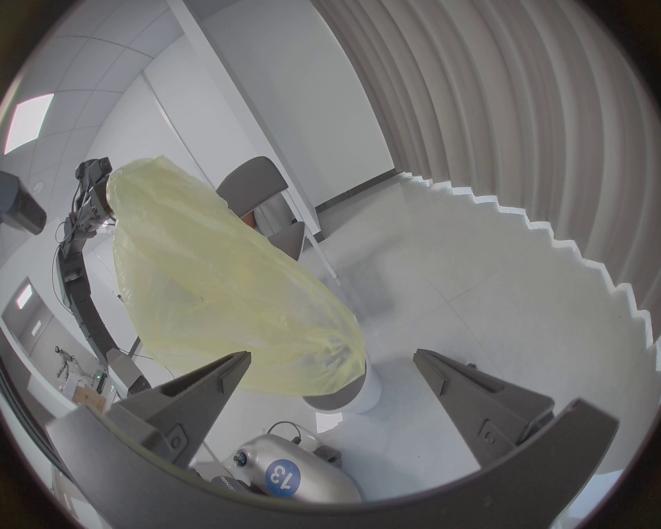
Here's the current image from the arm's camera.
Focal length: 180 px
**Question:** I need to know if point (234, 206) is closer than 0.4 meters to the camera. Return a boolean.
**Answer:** False

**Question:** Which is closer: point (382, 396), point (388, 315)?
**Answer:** point (382, 396)

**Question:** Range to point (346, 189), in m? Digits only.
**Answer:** 2.05

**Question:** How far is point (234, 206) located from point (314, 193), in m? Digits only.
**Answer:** 1.39

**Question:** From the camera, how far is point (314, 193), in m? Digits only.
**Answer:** 2.03

